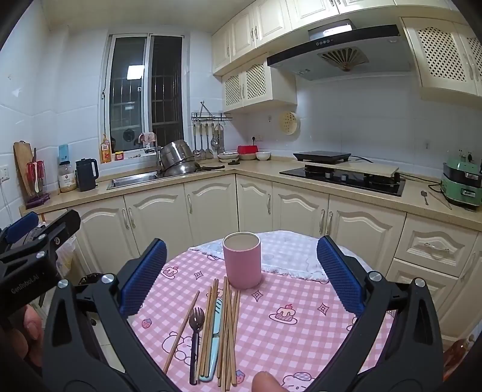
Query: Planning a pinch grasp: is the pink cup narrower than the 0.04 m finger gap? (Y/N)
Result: N
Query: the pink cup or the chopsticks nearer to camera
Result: The chopsticks are closer.
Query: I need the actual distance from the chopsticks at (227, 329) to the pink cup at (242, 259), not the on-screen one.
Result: I get 0.145 m.
